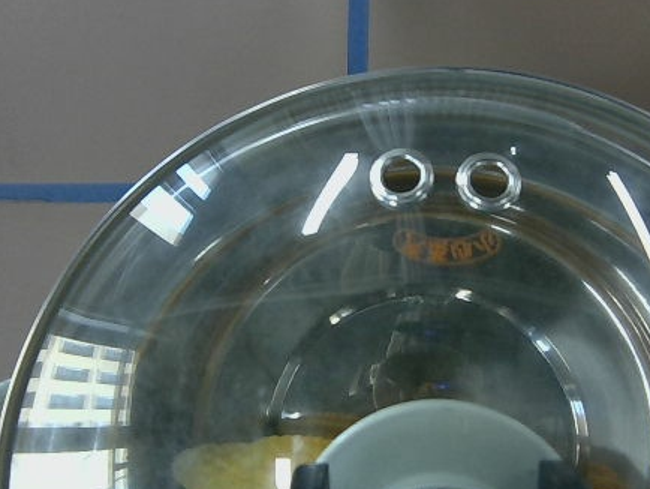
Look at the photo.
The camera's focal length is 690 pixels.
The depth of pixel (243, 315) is 10 inches.
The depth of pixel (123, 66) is 14 inches.
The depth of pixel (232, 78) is 14 inches.
